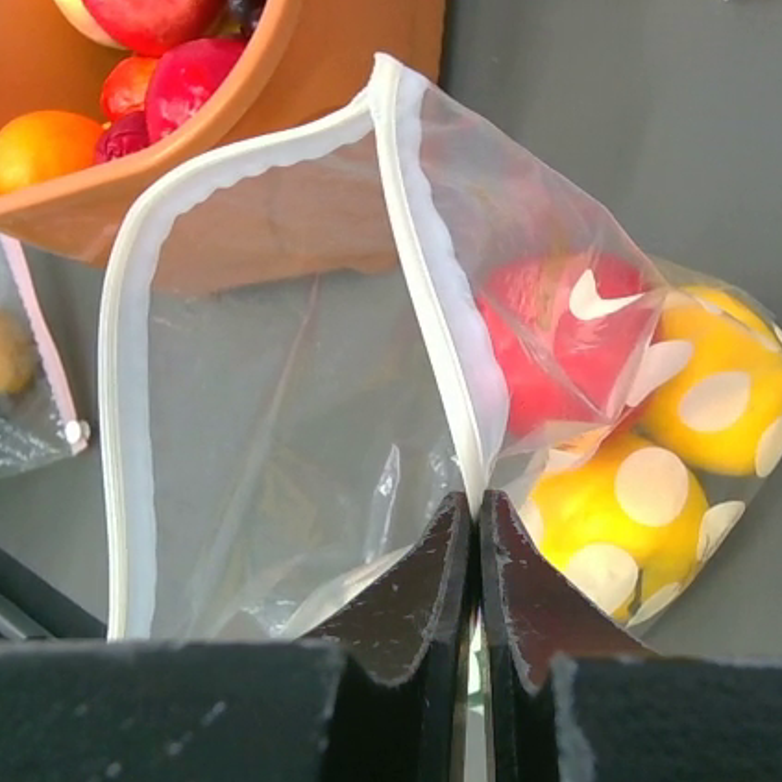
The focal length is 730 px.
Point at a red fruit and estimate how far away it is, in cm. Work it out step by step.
Location: (193, 69)
Edge pixels: (146, 121), (220, 38)
Size in the image = sqrt((220 - 146)^2 + (121 - 38)^2) = 111 px
Real size ≈ 5.1 cm
Depth = focal length * real size / size in the image = 730 * 5.1 / 111 = 33.5 cm
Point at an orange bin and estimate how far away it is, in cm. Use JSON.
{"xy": [337, 12], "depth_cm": 33.5}
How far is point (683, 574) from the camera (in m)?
0.286
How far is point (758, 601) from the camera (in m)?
0.314
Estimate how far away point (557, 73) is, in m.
0.435
